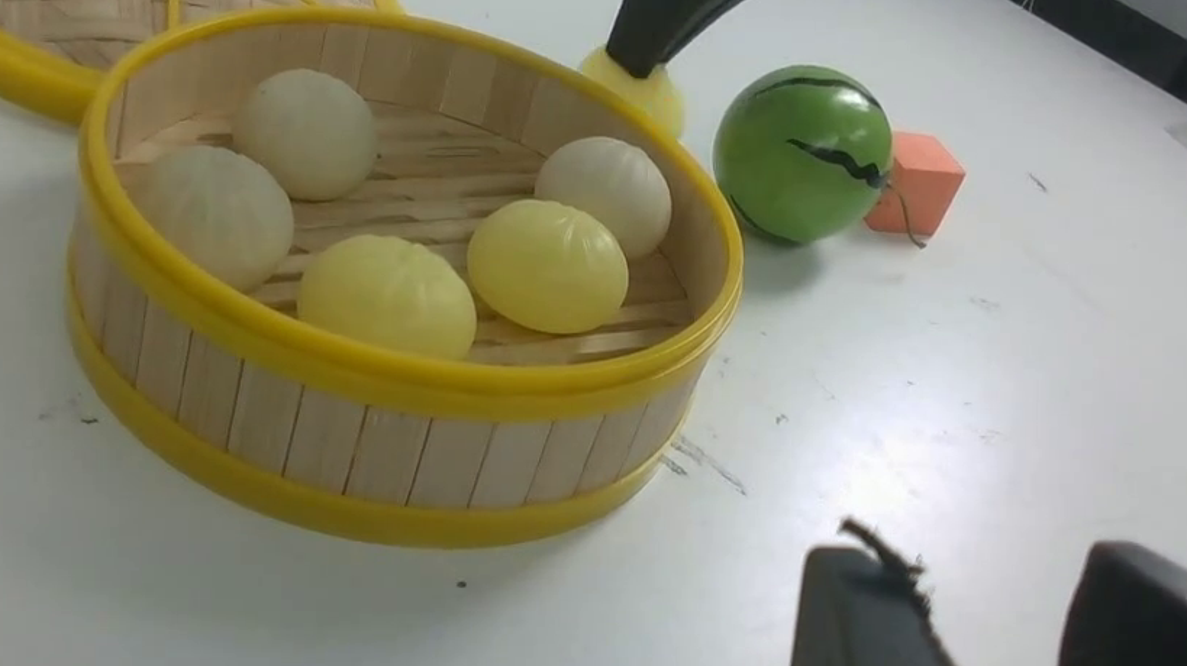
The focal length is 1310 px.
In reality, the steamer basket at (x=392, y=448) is 19 centimetres wide.
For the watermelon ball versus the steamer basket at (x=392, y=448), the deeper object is the watermelon ball.
